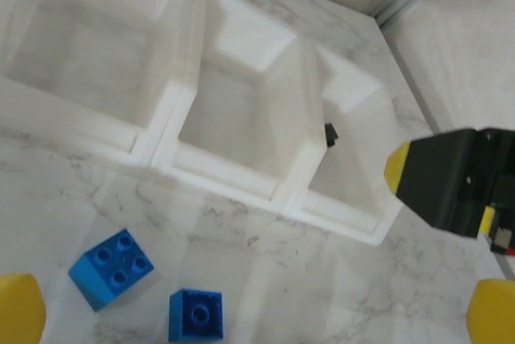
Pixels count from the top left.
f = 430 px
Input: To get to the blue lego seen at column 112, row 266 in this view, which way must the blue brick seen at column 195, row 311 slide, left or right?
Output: left
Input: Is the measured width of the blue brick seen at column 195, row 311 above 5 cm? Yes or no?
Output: no
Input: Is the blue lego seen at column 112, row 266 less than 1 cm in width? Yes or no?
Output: no
